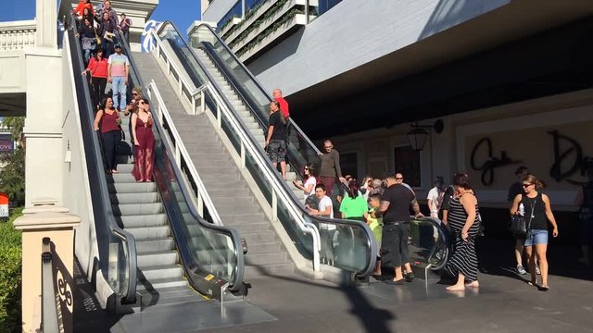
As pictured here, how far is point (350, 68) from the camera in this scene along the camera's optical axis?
1409 cm

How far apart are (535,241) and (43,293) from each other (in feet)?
21.2

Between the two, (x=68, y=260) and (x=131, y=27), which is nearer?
(x=68, y=260)

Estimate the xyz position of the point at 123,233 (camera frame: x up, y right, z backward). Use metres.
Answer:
(-0.81, -2.09, -6.41)

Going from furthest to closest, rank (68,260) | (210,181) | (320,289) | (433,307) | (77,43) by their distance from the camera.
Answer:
(77,43), (210,181), (320,289), (433,307), (68,260)

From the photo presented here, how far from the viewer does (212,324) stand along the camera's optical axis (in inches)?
234

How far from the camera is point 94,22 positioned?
47.8 feet

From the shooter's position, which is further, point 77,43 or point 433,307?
point 77,43

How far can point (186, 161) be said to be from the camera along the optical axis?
34.1 ft

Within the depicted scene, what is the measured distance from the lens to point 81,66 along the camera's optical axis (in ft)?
40.0

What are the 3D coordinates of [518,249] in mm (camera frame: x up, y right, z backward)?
(-1363, 3646, -8734)

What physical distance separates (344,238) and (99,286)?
358 cm

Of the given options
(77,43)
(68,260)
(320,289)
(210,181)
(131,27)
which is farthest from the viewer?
(131,27)

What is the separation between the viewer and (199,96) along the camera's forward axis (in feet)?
47.3

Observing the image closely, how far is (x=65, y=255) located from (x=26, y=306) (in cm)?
57

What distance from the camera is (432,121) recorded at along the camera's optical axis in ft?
52.8

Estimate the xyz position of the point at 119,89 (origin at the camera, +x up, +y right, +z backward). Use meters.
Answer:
(1.82, -4.16, -12.52)

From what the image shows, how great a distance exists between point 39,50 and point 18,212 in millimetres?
8832

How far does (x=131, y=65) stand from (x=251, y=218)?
5.51 metres

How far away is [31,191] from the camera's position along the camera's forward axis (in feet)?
47.3

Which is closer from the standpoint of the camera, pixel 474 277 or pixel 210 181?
pixel 474 277

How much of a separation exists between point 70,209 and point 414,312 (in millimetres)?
7985

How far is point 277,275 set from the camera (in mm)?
8859
